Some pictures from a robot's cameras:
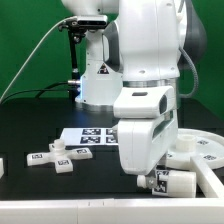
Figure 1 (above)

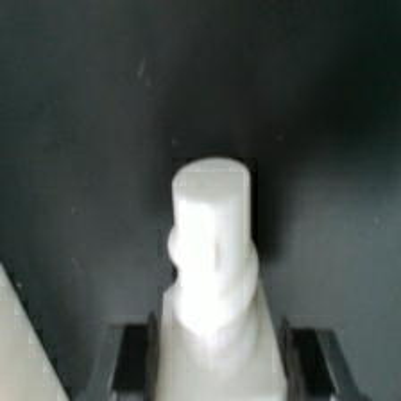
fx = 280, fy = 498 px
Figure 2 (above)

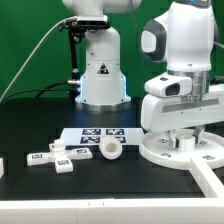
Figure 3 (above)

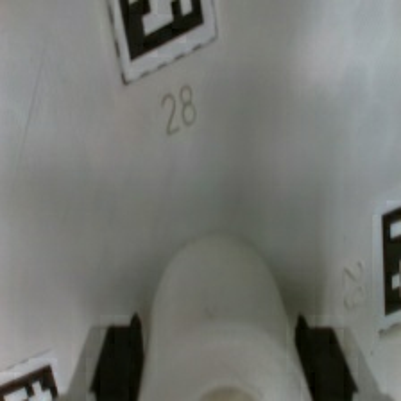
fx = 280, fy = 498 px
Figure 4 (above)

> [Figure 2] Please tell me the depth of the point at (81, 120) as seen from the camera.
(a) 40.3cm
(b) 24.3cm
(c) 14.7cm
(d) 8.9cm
d
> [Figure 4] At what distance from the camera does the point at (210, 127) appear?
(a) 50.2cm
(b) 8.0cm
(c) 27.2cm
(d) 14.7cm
b
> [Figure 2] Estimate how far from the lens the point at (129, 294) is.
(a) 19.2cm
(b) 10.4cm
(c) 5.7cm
b
